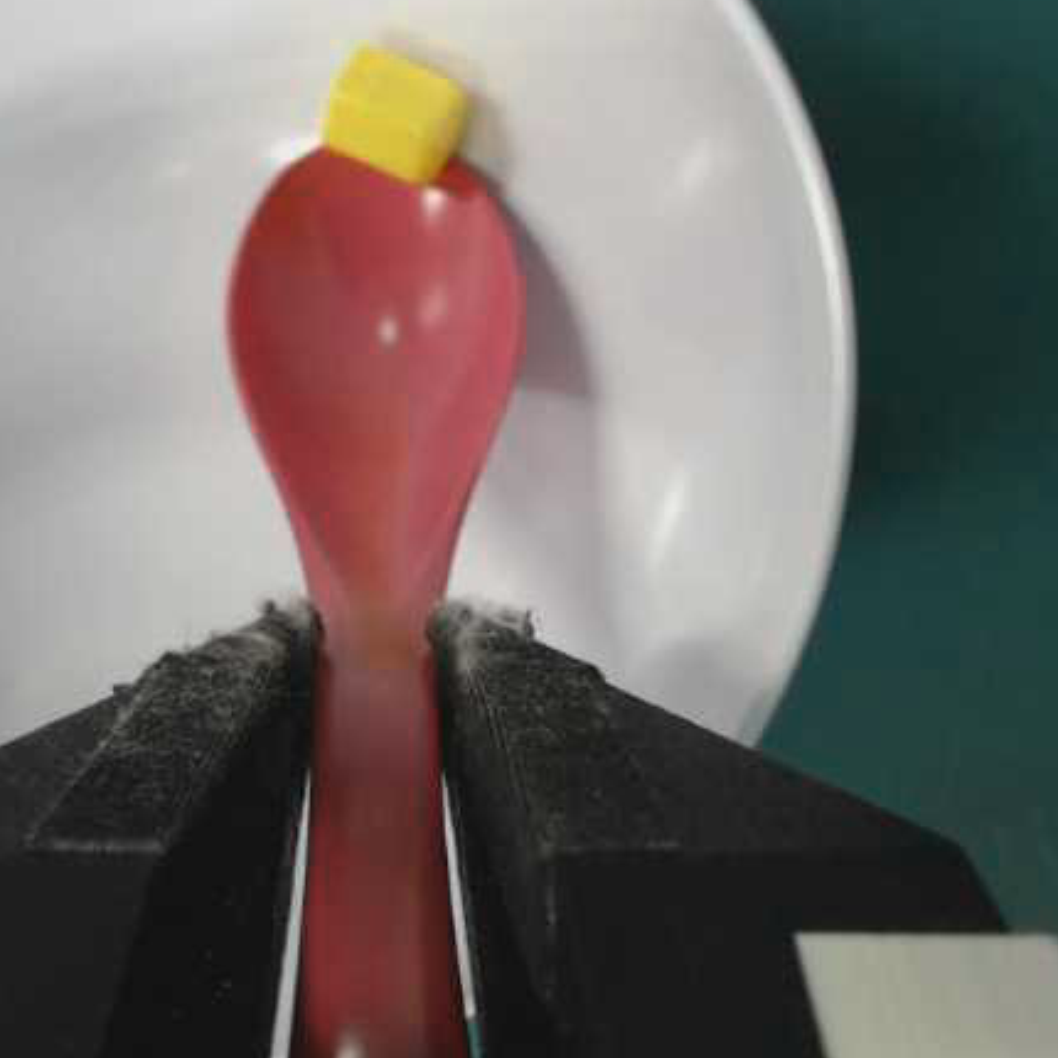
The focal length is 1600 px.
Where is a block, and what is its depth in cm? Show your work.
Location: (397, 109)
Edges: (373, 168), (420, 59)
Apparent size = √((420 − 373)² + (168 − 59)²) = 119 px
True size ≈ 1.5 cm
Distance = focal length × true size / apparent size = 1600 × 1.5 / 119 = 20.2 cm
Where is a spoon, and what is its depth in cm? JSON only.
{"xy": [377, 380], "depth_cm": 17.6}
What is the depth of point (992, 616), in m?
0.228
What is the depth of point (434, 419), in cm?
17.2
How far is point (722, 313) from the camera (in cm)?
19.0
